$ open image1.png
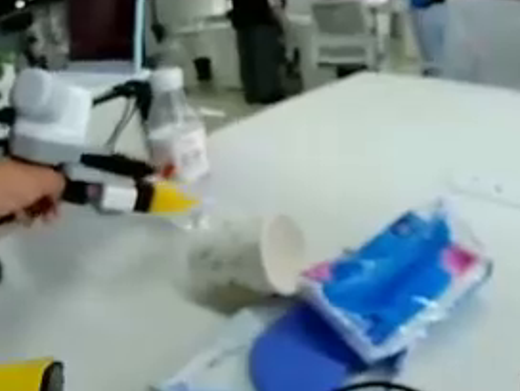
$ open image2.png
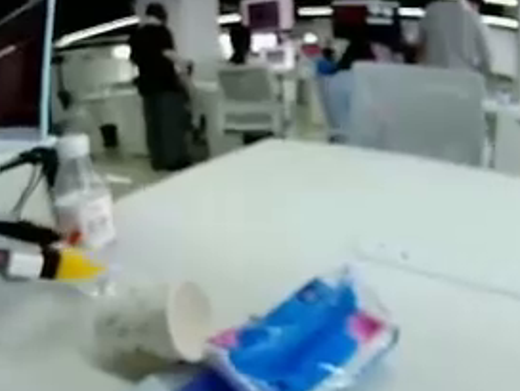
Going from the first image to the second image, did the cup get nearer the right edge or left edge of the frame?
left edge
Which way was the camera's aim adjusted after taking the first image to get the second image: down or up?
up
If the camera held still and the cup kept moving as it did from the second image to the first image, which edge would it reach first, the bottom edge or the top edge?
the top edge
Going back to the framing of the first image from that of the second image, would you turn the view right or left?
left
